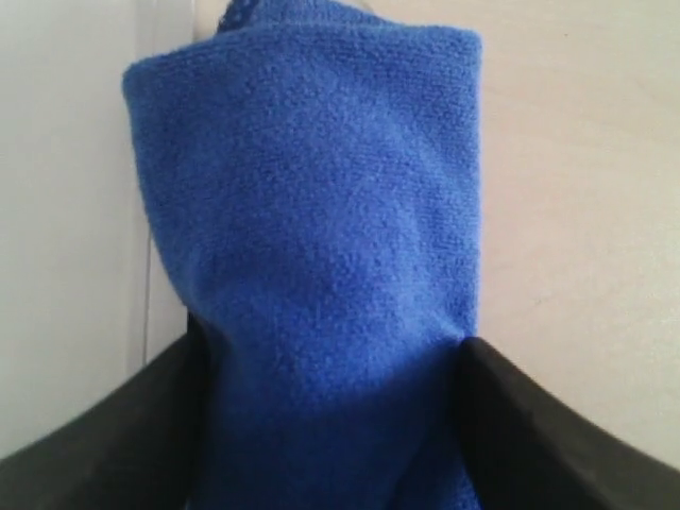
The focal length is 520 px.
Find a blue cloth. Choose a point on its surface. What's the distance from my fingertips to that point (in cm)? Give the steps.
Where the fingertips would meet: pixel (336, 371), depth ≈ 12.0 cm
Blue cloth: pixel (309, 181), depth ≈ 10.6 cm
Forward = object depth - fingertip depth = 10.6 - 12.0 = -1.4 cm
Right of the fingertips ≈ -0.5 cm
Down from the fingertips ≈ -4.2 cm
Straight-line distance = sqrt(forward^2 + right^2 + down^2) = sqrt((-1.4)^2 + (-0.5)^2 + (-4.2)^2) = 4.5 cm
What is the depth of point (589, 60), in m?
0.175
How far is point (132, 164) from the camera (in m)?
0.139
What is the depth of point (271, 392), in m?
0.096
